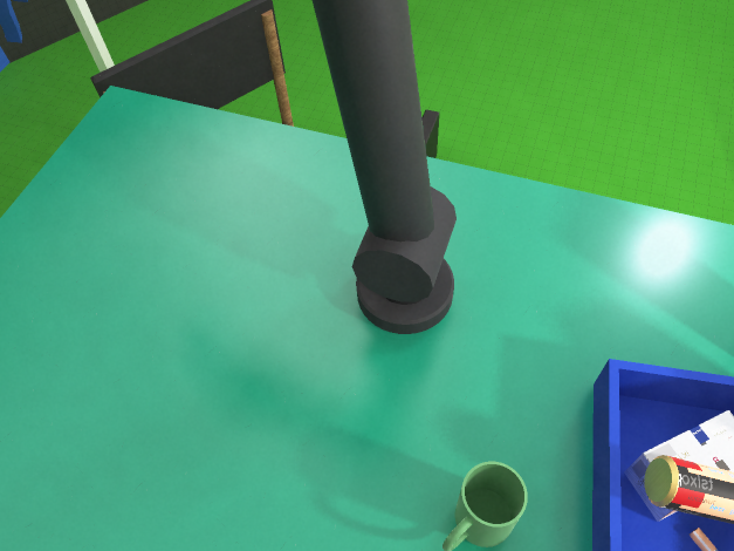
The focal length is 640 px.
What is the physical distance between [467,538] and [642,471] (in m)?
0.215

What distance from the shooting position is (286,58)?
2.631 m

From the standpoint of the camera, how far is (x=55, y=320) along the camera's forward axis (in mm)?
935

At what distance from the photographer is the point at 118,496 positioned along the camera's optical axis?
30.92 inches

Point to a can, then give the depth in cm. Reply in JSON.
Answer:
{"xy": [714, 494], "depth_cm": 63.9}

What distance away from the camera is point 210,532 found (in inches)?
29.76

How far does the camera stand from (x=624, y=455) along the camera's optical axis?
2.569 feet

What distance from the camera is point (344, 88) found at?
605 millimetres

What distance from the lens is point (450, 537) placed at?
66.5 cm

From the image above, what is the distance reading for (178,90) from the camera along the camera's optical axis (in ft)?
4.620

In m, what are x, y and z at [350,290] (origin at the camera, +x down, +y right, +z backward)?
(0.022, -0.024, -0.942)

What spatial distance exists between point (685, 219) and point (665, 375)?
33.1 cm

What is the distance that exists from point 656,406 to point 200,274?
664mm

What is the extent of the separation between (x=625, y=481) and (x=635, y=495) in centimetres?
1.9

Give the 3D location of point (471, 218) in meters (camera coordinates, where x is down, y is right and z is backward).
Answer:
(-0.089, 0.164, -1.007)
